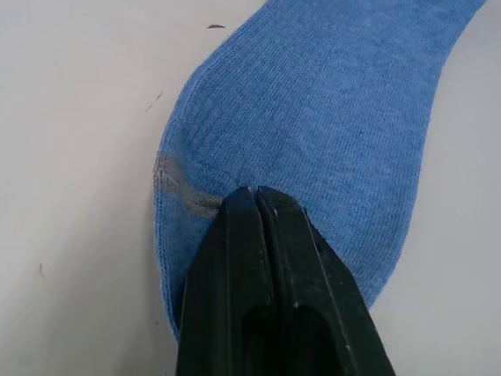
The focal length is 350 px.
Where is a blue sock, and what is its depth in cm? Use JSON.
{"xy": [309, 105], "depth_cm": 11.4}
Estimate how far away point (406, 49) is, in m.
0.135
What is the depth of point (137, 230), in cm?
9.5
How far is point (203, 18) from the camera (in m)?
0.144
